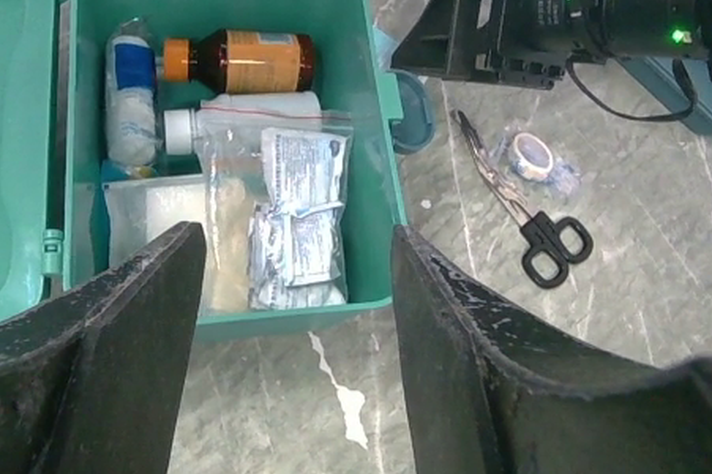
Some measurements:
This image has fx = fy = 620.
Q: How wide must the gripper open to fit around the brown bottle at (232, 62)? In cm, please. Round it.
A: 4 cm
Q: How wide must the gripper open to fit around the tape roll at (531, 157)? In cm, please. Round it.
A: 3 cm
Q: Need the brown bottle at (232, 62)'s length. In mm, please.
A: 99 mm
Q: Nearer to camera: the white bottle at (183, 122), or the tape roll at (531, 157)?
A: the white bottle
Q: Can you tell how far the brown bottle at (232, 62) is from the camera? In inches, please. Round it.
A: 16 in
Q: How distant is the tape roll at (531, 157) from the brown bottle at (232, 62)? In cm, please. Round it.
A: 23 cm
